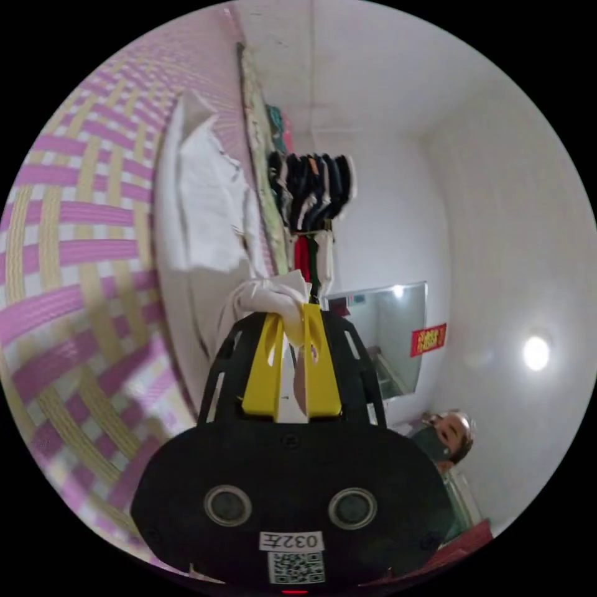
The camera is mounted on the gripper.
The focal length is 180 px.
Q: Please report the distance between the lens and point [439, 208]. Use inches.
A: It's 72.2 in away.
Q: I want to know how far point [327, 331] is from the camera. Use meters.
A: Maybe 0.099 m.
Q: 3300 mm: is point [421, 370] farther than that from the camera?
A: no
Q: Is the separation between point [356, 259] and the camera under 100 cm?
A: no
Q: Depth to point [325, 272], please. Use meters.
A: Its depth is about 0.847 m.
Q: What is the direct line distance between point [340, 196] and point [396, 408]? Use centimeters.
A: They're about 340.0 cm apart.
